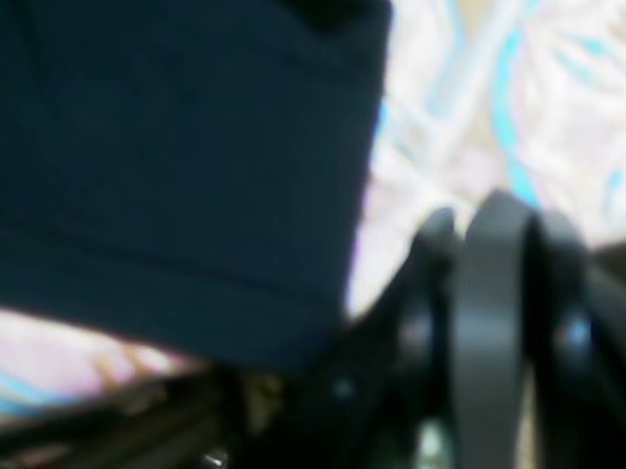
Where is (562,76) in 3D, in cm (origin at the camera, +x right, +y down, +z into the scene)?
(6.1, -3.9, 19.3)

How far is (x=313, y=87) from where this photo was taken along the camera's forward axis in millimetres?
202

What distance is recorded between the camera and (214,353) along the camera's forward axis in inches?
7.97

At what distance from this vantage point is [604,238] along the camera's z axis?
0.621ft

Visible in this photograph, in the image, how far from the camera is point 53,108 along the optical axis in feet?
0.695

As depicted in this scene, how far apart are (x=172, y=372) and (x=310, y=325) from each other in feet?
0.117

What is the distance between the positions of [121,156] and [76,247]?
2.4cm

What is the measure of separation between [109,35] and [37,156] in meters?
0.033

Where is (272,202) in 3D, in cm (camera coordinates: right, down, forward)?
(-0.8, -0.7, 20.2)

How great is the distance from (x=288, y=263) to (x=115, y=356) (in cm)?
4.7

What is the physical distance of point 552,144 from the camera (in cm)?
19.2

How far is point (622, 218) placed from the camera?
0.188m

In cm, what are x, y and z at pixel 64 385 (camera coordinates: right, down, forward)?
(-5.8, 3.7, 21.0)

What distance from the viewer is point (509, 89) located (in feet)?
0.639

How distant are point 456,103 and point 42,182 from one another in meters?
0.100

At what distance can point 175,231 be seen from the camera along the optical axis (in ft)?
0.675

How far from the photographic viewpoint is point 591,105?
191mm
